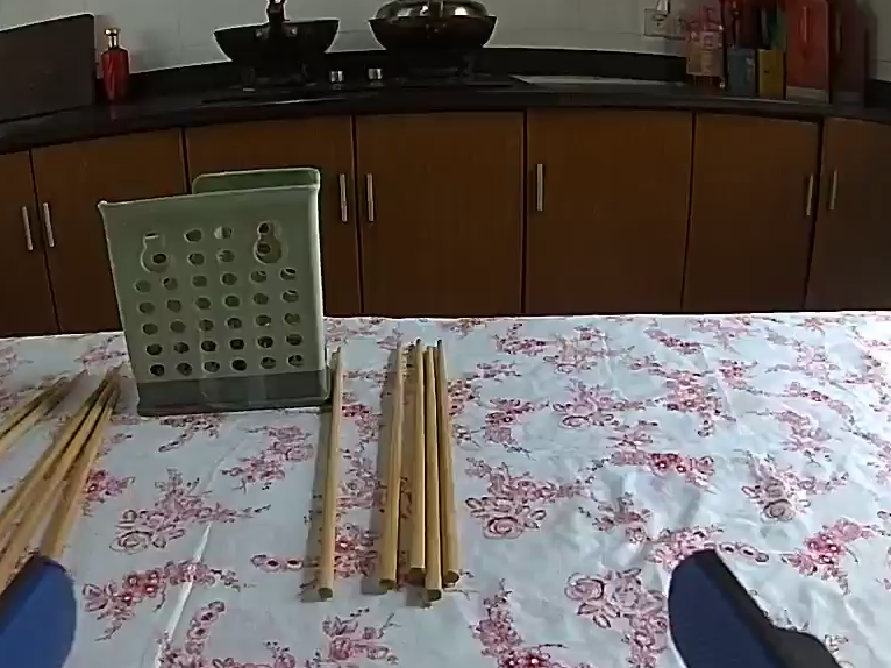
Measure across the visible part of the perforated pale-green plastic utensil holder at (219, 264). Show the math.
True size ≈ 12.6 cm
Opposite edges: (117, 297), (321, 286)
Apparent size = √((321 − 117)² + (297 − 286)²) = 204 px
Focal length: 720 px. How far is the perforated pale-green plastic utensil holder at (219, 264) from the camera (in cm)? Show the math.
Distance from the camera = focal length × true size / apparent size = 720 × 12.6 / 204 = 44.5 cm
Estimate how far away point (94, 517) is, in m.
0.346
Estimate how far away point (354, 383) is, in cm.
48.4
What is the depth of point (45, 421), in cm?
44.2
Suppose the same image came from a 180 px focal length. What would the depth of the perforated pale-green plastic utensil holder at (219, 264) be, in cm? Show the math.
Distance from the camera = focal length × true size / apparent size = 180 × 12.6 / 204 = 11.1 cm
